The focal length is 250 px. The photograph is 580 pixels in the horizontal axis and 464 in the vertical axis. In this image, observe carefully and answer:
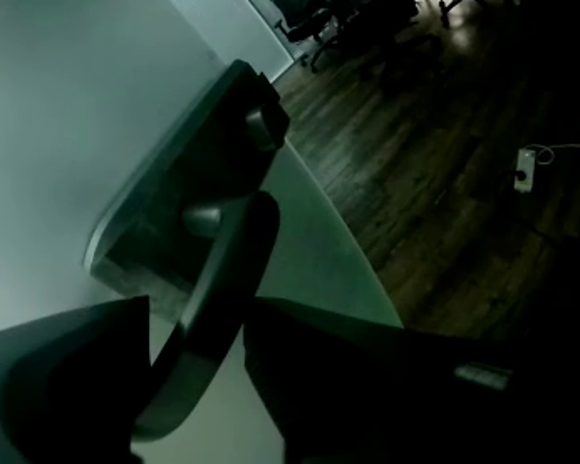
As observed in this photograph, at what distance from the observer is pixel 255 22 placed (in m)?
2.269

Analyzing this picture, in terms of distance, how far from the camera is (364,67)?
1839 mm

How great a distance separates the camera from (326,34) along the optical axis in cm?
222.1

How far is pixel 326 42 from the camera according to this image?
219.5 centimetres

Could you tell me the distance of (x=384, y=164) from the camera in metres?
1.325

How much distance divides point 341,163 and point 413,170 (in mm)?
427

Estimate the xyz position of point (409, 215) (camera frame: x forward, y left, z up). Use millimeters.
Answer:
(1128, -518, 57)

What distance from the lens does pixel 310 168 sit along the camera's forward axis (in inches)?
64.14

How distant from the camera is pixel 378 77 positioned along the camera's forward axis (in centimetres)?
168.4

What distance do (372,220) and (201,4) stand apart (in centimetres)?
272.6

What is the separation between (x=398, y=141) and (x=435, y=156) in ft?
0.775

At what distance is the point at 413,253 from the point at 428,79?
3.649ft

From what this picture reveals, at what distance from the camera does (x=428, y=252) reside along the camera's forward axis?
1016 mm

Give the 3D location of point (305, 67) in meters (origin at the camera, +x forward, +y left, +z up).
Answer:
(2.467, -0.276, 1.750)
